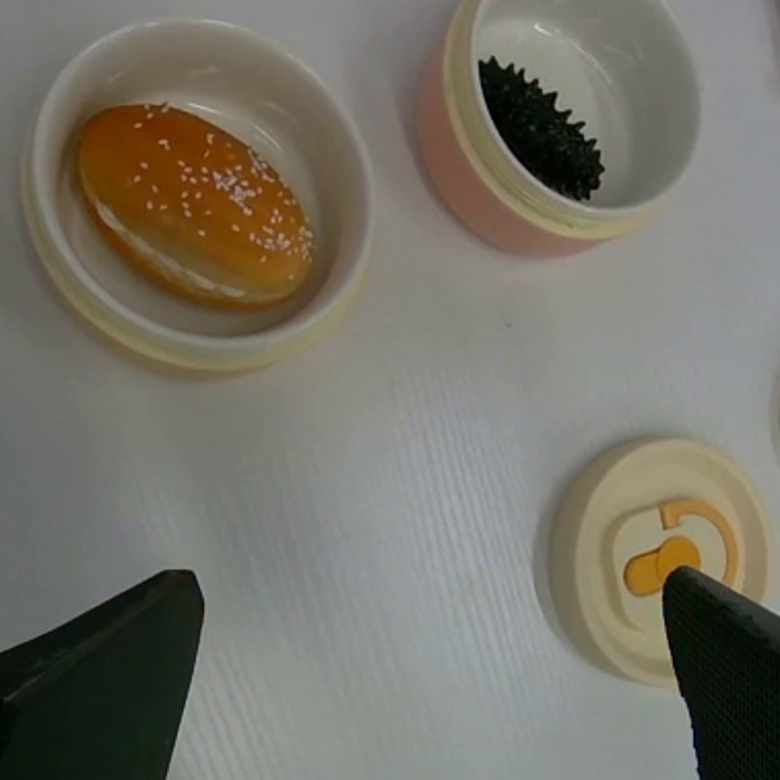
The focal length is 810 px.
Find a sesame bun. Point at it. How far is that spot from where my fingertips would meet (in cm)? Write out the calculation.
Where the fingertips would meet: at (424, 590), depth ≈ 14.9 cm
Sesame bun: at (186, 201), depth ≈ 25.0 cm
Ahead = object depth − fingertip depth = 25.0 − 14.9 = 10.1 cm
Right of the fingertips ≈ -7.3 cm
Down from the fingertips ≈ -10.8 cm
Straight-line distance = √(ahead² + right² + down²) = √(10.1² + (-7.3)² + (-10.8)²) = 16.5 cm
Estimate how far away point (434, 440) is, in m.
0.343
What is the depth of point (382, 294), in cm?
33.6
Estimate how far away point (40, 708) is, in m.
0.092
